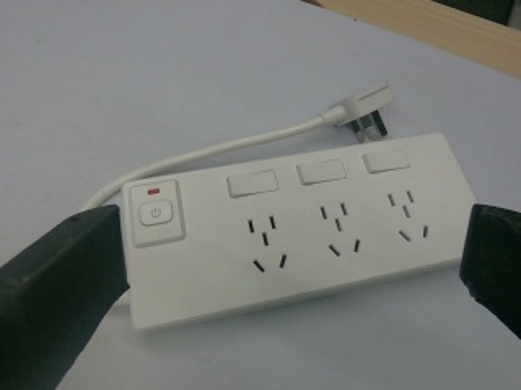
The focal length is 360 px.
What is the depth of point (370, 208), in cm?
21.3
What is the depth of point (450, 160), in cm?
23.1
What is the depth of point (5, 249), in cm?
21.4
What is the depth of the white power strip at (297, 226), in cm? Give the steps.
True size ≈ 8.5 cm
Edges: (286, 156), (309, 294)
Apparent size = √((309 - 286)² + (294 - 156)²) = 140 px
Distance from the camera = focal length × true size / apparent size = 360 × 8.5 / 140 = 21.9 cm
